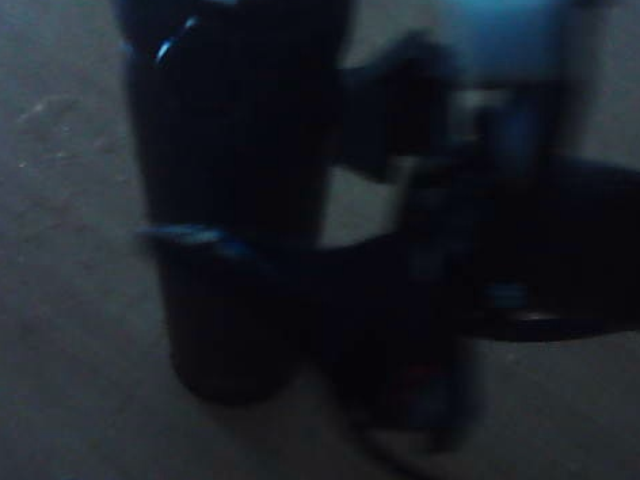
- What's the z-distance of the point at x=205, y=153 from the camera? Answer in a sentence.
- It's roughly 17.4 centimeters from the lens.
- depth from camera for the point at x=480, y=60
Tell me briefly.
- Maybe 14.2 centimeters.
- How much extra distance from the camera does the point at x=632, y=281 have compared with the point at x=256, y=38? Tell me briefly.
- 3.4 centimeters, approximately.
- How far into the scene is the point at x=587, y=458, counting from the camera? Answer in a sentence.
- It's about 29.5 centimeters away.
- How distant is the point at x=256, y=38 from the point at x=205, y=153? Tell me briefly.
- Close to 3.7 centimeters.
